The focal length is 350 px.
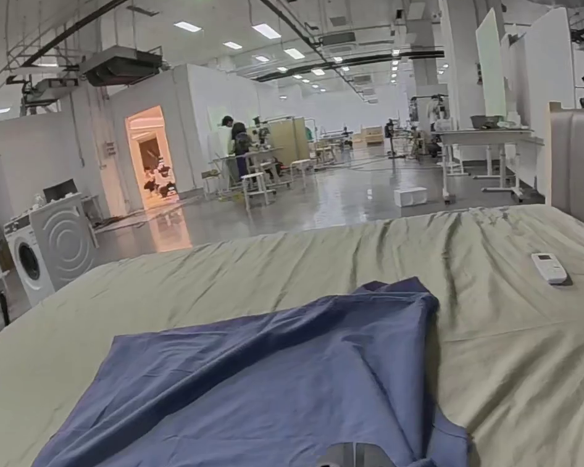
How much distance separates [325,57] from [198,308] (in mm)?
7991

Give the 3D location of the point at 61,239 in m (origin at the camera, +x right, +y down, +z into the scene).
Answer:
(-1.924, -0.038, 2.564)

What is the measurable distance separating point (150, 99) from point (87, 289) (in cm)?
732.8

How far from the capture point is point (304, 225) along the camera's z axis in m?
3.478

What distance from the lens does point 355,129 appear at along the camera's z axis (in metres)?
7.467

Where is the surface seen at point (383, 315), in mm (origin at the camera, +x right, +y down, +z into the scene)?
(150, 135, 554)

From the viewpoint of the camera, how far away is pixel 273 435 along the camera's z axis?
0.367 metres

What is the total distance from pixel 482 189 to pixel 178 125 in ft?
20.207

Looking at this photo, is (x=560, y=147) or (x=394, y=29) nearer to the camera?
(x=560, y=147)

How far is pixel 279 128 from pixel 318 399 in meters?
7.292

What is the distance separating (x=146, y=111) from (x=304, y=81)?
11.739ft

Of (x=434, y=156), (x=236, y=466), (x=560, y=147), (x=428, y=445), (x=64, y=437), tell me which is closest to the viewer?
(x=428, y=445)

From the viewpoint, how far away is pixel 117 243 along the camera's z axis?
5029 mm

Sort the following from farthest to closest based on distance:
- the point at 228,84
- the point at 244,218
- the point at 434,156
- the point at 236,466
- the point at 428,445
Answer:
the point at 228,84
the point at 434,156
the point at 244,218
the point at 236,466
the point at 428,445

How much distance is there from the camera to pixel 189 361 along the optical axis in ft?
1.793

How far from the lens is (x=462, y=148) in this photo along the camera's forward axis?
504.9 cm

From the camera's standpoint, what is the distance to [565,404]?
283mm

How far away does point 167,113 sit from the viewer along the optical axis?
23.898ft

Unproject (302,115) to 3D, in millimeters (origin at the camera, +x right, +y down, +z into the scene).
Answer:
(160, -2653, 7688)

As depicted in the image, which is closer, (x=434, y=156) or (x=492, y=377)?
(x=492, y=377)

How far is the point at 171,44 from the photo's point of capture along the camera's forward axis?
7173mm

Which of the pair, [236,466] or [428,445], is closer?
[428,445]

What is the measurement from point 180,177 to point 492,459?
7.935 m
